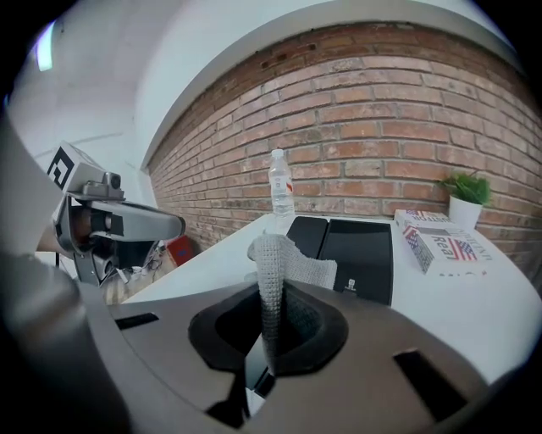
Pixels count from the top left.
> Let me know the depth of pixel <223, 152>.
about 58.5cm
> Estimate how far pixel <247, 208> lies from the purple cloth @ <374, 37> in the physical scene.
I don't see the purple cloth anywhere in the frame.
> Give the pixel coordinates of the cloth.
<273, 264>
